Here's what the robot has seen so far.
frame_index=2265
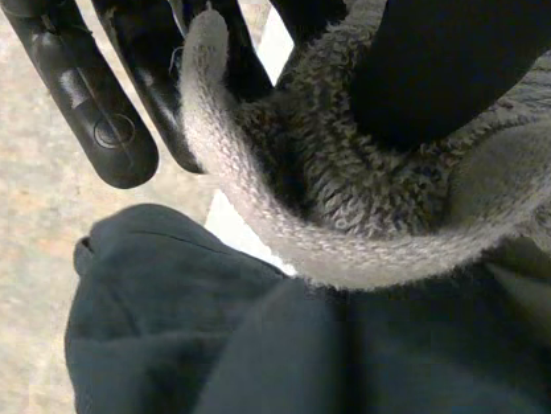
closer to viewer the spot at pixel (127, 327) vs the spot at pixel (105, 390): The spot at pixel (105, 390)
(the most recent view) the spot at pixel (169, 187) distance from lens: 61 centimeters
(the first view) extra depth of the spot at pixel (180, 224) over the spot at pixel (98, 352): 12 centimeters
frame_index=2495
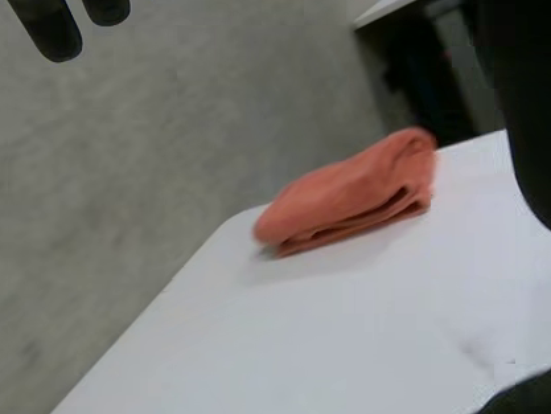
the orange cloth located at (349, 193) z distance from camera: 59 centimeters
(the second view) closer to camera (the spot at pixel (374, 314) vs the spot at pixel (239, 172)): The spot at pixel (374, 314)
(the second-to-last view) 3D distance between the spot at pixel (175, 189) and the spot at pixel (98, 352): 43 centimeters
